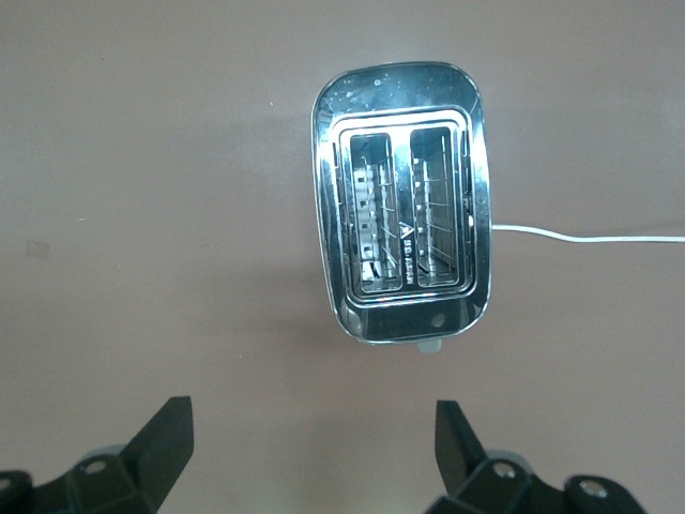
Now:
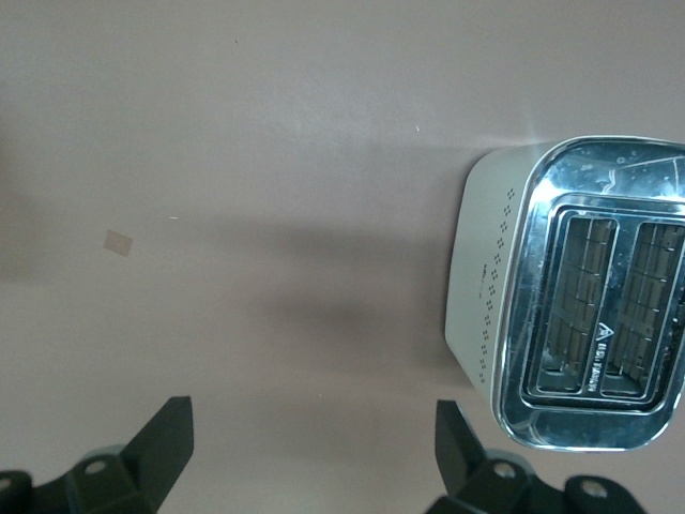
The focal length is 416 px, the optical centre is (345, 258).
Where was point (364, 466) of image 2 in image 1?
[294, 416]
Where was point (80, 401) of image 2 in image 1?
[32, 396]
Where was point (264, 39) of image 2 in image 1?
[126, 52]
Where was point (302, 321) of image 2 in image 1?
[209, 291]
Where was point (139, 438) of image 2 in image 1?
on the gripper
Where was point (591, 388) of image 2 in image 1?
[409, 281]
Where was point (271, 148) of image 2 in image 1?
[150, 144]
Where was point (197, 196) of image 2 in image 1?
[97, 196]
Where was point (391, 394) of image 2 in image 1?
[302, 344]
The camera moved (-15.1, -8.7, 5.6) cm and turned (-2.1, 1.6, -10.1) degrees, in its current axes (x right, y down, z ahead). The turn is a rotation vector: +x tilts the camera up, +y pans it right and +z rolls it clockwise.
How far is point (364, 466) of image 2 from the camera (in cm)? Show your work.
Same point in image 1: (294, 416)
Lens distortion: small
Corrected for the turn = (294, 416) rotated by (2.1, -1.6, 10.1) degrees = (258, 387)
Parallax in x = 258 - 364 = -106 px
Pixels from centre = 258 - 345 = -87 px
Depth = (focal length · move right - pixels from centre · move ahead) / parallax = (416 · (-15.1) - (-87) · 5.6) / (-106) = (-6281.6 - (-487.2)) / (-106) = -5794.4 / (-106) = 54.7 cm
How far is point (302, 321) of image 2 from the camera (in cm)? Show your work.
Same point in image 1: (209, 291)
Lens distortion: small
Corrected for the turn = (209, 291) rotated by (2.1, -1.6, 10.1) degrees = (194, 250)
Parallax in x = 194 - 302 = -108 px
Pixels from centre = 194 - 345 = -151 px
Depth = (focal length · move right - pixels from centre · move ahead) / parallax = (416 · (-15.1) - (-151) · 5.6) / (-108) = (-6281.6 - (-845.6)) / (-108) = -5436 / (-108) = 50.3 cm
